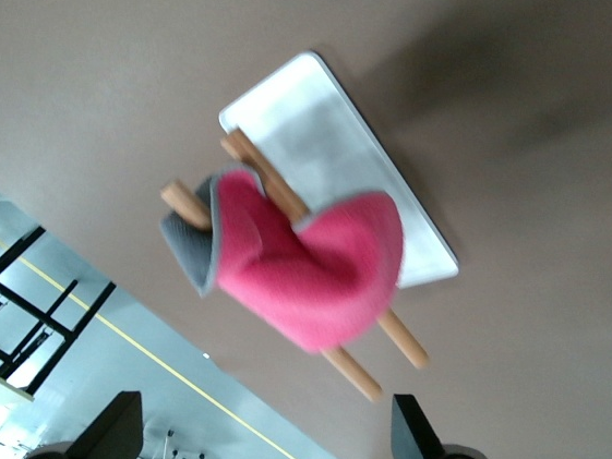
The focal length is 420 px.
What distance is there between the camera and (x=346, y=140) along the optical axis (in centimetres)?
33.8

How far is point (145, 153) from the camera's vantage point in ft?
1.355

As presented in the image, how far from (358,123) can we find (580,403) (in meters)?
0.432

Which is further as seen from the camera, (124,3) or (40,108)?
(40,108)

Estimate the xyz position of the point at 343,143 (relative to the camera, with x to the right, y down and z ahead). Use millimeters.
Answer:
(29, -69, 341)

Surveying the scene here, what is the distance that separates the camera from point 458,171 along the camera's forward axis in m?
0.332

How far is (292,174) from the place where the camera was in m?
0.378

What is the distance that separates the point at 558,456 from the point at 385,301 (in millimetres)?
512

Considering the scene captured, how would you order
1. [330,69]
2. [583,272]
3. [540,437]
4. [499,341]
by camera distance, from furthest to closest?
[540,437] → [499,341] → [583,272] → [330,69]

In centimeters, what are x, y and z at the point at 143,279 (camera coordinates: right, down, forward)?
(-22.5, 7.0, 57.8)

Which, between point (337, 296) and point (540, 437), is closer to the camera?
point (337, 296)

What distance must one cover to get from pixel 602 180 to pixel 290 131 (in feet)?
0.762

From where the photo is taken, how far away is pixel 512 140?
0.995 ft

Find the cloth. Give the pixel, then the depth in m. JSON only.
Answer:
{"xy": [308, 264], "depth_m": 0.265}

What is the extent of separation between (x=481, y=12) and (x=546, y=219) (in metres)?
0.170

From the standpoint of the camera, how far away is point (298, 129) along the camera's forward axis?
1.129ft

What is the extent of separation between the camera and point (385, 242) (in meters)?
0.271

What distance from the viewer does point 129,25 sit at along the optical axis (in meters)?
0.325
